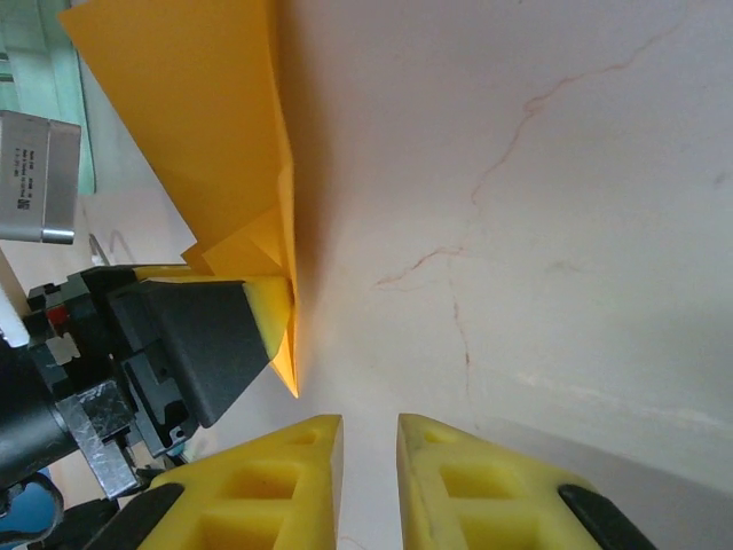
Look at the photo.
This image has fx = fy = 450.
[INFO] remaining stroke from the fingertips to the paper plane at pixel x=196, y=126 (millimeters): 131
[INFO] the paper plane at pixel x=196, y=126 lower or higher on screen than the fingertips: higher
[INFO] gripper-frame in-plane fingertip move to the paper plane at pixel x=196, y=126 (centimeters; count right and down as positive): [-7.5, -4.3]
